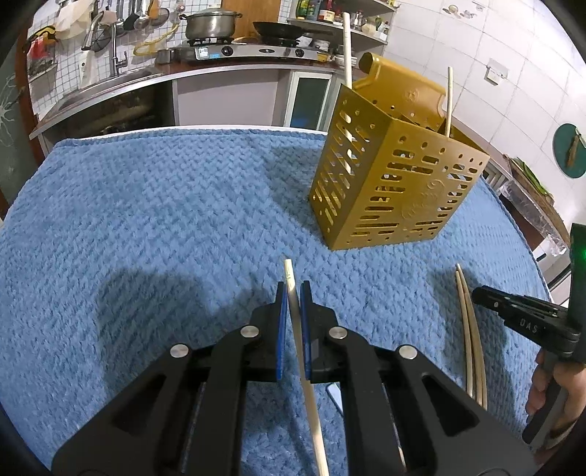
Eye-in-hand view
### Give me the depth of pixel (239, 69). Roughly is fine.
30 inches

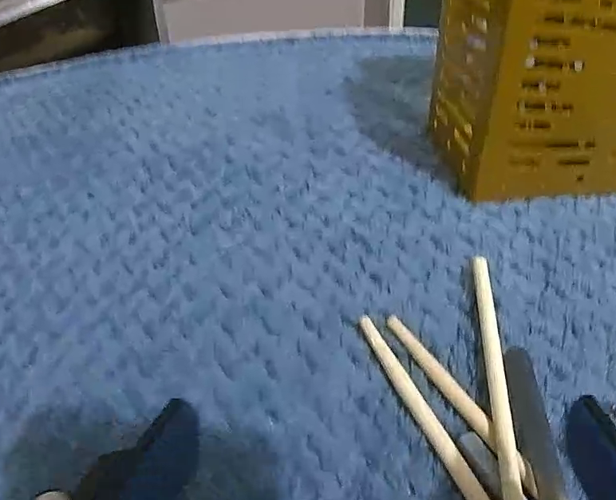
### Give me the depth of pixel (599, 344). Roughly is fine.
7 inches

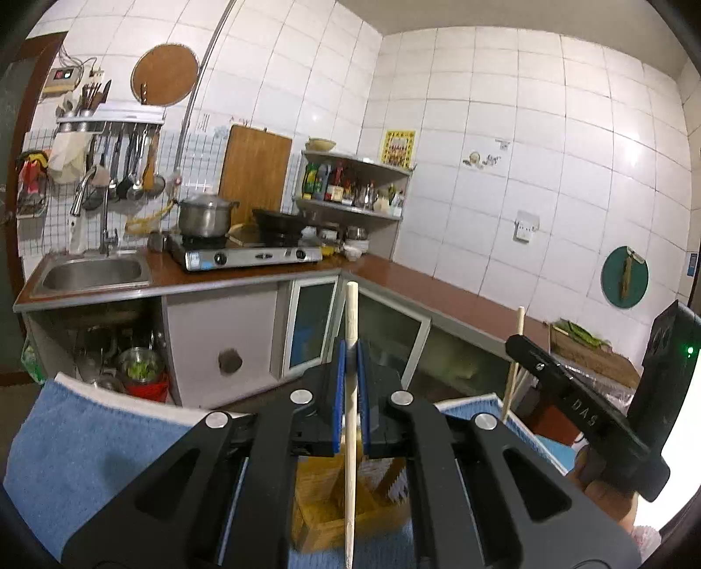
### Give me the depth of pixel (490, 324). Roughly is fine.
43 inches

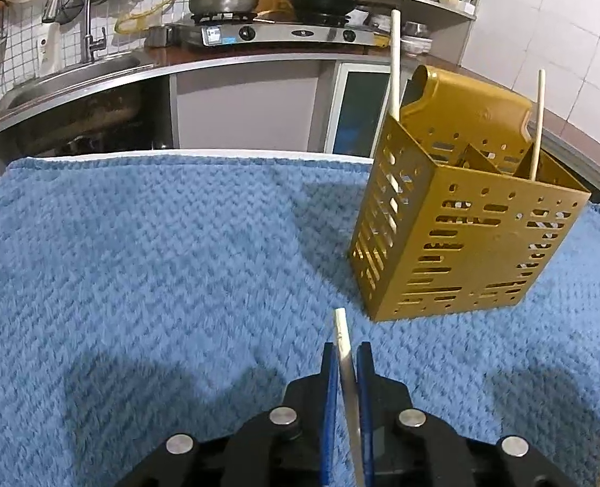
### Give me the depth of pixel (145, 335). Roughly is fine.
8 inches

